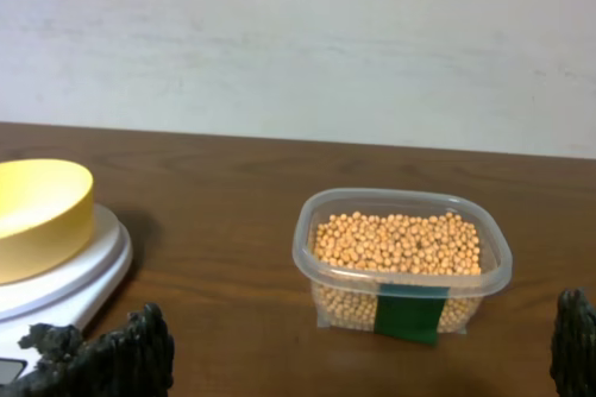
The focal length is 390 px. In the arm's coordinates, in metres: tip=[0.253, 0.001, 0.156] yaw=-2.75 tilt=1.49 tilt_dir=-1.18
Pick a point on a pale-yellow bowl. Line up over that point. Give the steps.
Pale-yellow bowl: pixel (35, 193)
Going straight down, the gripper lands: below the image
Error right in the image ≈ -0.270 m
Error up in the image ≈ 0.223 m
Image right, in the arm's axes = (cos(yaw), sin(yaw)) = (cos(-2.75), sin(-2.75)) = (-0.924, -0.382)
Image up, in the arm's axes = (-sin(yaw), cos(yaw)) = (0.382, -0.924)
Move = error right · image right + error up · image up = -0.270 · (-0.924, -0.382) + 0.223 · (0.382, -0.924) = (0.335, -0.103) m
Target = tip + move = (0.253, 0.001) + (0.335, -0.103) = (0.588, -0.102) m
Length of the move = √(0.335² + (-0.103)²) = 0.350 m
Lined up to begin with (within 0.02 m)? 0.350 ≥ 0.02, so no
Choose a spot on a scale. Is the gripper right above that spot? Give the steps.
Scale: pixel (58, 298)
Going straight down, the gripper lands: below the image
Error right in the image ≈ -0.206 m
Error up in the image ≈ 0.139 m
Image right, in the arm's axes = (cos(yaw), sin(yaw)) = (cos(-2.75), sin(-2.75)) = (-0.924, -0.382)
Image up, in the arm's axes = (-sin(yaw), cos(yaw)) = (0.382, -0.924)
Move = error right · image right + error up · image up = -0.206 · (-0.924, -0.382) + 0.139 · (0.382, -0.924) = (0.243, -0.050) m
Target = tip + move = (0.253, 0.001) + (0.243, -0.050) = (0.496, -0.049) m
Length of the move = √(0.243² + (-0.050)²) = 0.248 m
Lined up (within 0.02 m)? 0.248 ≥ 0.02, so no
